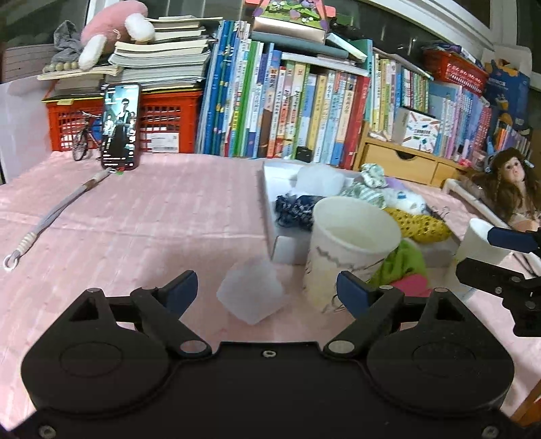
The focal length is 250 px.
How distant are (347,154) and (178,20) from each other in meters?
0.486

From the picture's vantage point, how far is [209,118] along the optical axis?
480mm

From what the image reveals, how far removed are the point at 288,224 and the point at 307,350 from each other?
9.92 inches

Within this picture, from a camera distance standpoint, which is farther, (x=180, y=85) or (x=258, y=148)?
(x=258, y=148)

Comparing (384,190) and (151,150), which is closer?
(384,190)

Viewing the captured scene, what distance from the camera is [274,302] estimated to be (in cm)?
19.6

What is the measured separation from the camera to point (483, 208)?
1.470 ft

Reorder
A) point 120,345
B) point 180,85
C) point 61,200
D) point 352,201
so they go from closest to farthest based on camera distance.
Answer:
1. point 120,345
2. point 352,201
3. point 61,200
4. point 180,85

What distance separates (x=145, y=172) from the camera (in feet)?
1.333

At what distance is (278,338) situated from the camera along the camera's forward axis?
0.188 m

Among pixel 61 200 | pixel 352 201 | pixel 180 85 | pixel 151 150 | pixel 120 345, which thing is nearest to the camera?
pixel 120 345

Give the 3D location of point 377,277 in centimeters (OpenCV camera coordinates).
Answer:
(10.1, 6.1, 21.5)

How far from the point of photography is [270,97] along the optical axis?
0.500 metres

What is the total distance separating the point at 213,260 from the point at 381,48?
24.19 inches

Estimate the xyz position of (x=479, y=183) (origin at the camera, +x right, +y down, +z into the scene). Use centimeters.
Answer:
(52.7, -7.2, 46.5)

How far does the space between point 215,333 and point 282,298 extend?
2.49 inches

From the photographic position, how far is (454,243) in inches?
11.44

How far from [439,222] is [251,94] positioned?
0.427m

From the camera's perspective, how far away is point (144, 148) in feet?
1.536

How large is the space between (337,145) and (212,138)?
0.959 feet

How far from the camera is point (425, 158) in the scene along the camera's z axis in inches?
22.20

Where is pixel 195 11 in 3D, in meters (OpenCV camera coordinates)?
(-0.228, -0.625, 0.572)

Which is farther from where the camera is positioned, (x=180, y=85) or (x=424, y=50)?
(x=424, y=50)
